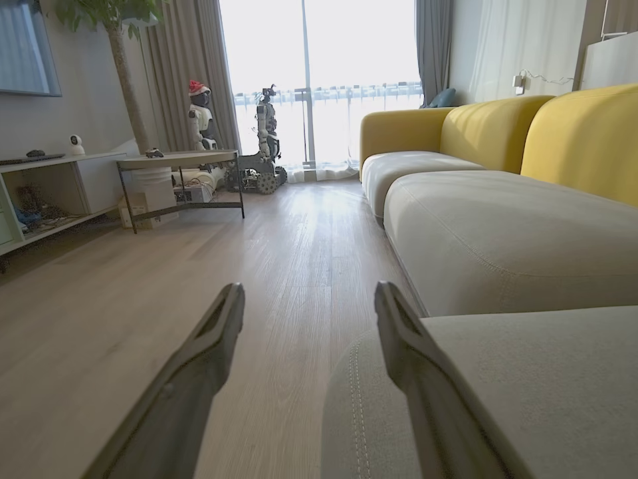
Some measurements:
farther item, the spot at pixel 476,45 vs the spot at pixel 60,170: the spot at pixel 476,45
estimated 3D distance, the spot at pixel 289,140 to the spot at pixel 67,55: 2.11 metres
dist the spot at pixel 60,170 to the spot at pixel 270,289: 1.53 metres
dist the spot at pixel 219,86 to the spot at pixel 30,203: 2.18 metres
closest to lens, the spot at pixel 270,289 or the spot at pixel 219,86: the spot at pixel 270,289
